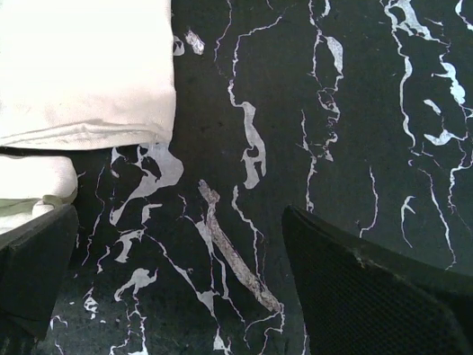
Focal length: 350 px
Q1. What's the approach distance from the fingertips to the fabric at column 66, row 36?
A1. Approximately 11.4 cm

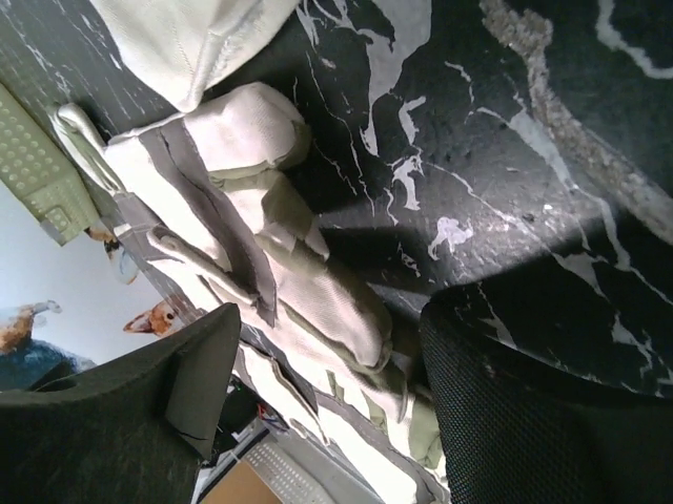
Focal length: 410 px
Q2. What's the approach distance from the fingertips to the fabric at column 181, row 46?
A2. Approximately 5.7 cm

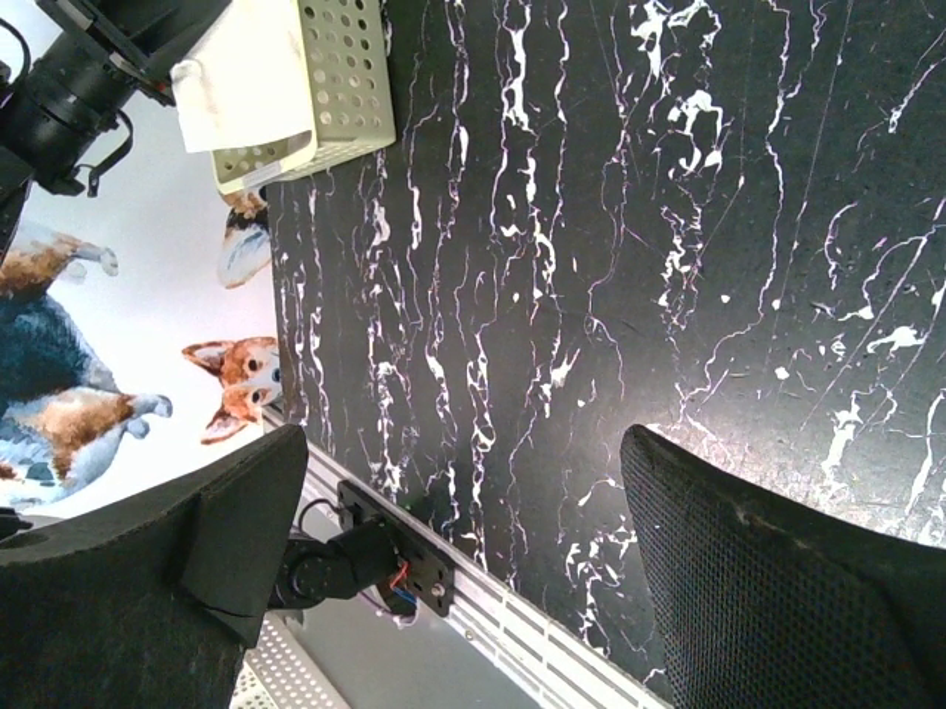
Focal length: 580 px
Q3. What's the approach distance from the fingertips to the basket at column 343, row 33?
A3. Approximately 39.1 cm

